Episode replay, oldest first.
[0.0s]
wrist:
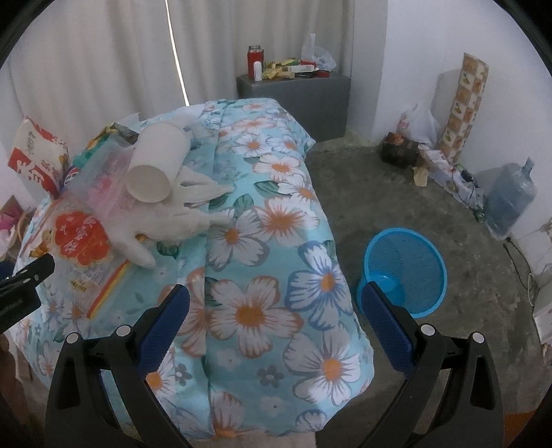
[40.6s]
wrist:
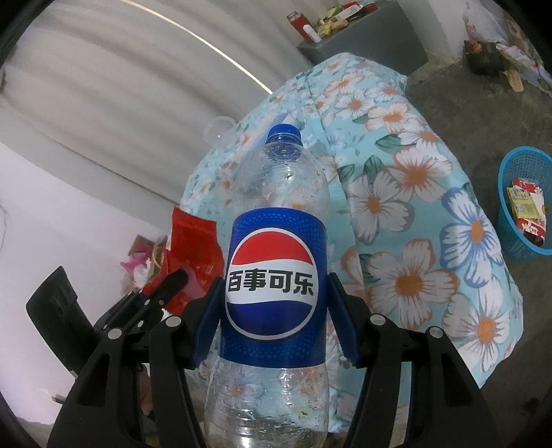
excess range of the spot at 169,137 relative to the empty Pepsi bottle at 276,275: 105.4 cm
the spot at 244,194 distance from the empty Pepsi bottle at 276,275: 5.2 cm
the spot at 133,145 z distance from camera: 111.3 cm
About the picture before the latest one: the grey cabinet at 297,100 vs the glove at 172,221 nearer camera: The glove
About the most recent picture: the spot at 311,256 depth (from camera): 10.0 cm
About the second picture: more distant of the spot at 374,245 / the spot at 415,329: The spot at 374,245
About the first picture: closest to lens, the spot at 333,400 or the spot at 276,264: The spot at 333,400
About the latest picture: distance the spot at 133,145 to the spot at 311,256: 148.7 cm
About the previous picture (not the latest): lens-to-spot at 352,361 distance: 13.8 cm
